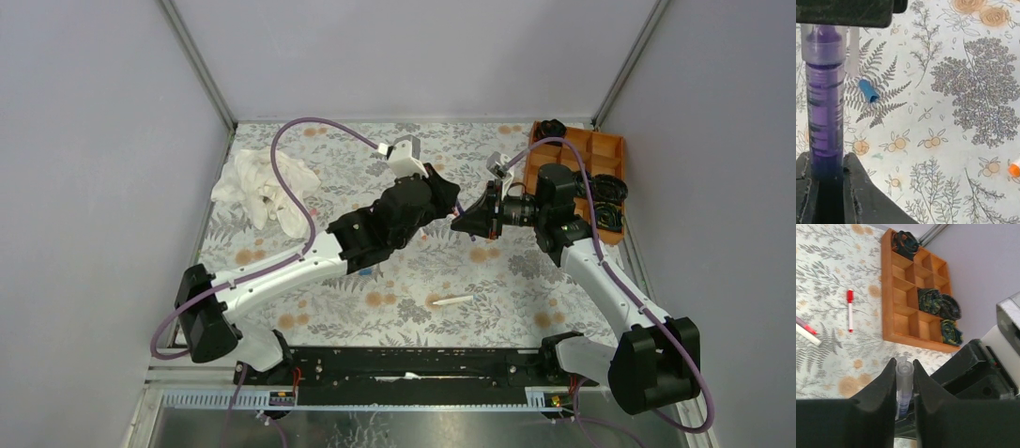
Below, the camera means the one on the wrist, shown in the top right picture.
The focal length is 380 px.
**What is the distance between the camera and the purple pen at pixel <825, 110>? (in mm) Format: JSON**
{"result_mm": 98}

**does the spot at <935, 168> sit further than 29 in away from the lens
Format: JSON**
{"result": false}

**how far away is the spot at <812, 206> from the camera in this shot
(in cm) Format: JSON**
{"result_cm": 9}

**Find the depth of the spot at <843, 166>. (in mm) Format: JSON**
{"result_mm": 121}

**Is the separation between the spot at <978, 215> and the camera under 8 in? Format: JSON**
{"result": false}

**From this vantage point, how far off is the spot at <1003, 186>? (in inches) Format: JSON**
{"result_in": 14}

